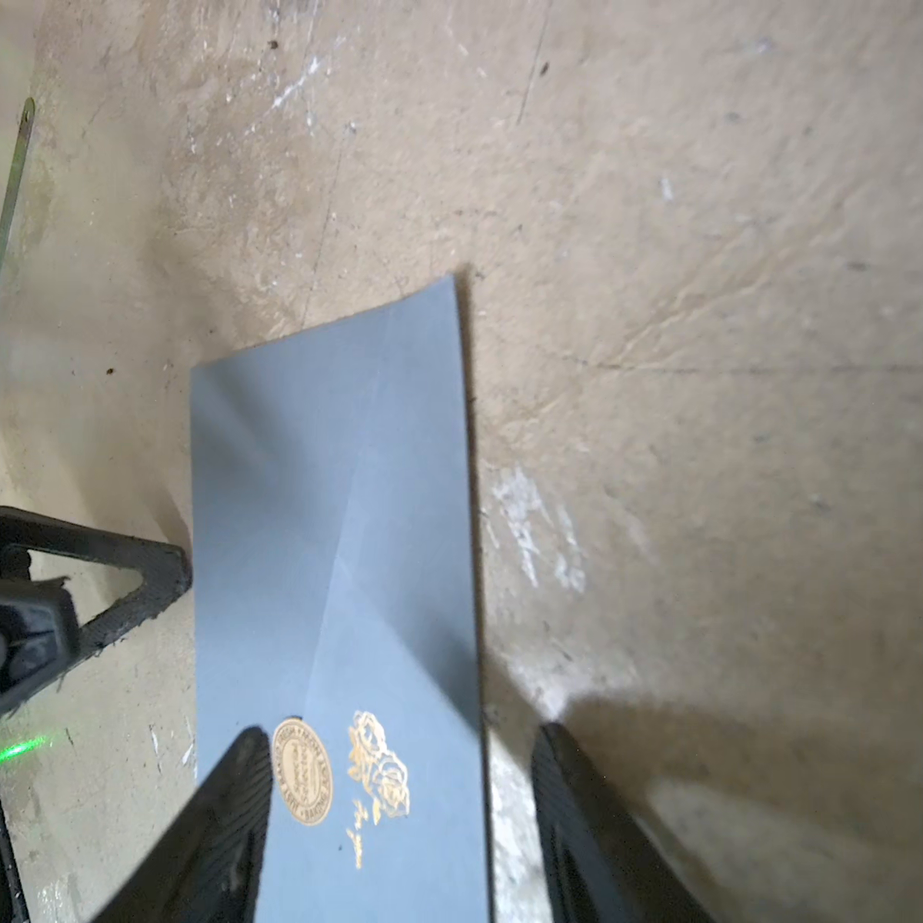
Gripper fingertips to the round gold seal at 302,764, straight line: more than 0.044 m? Write 1 for yes and 0 for no. 1
On the screen, to get to the envelope at 333,540, which vertical direction does the round gold seal at 302,764 need to take? up
Quick check: is the envelope at 333,540 left or right of the hand in the frame? left
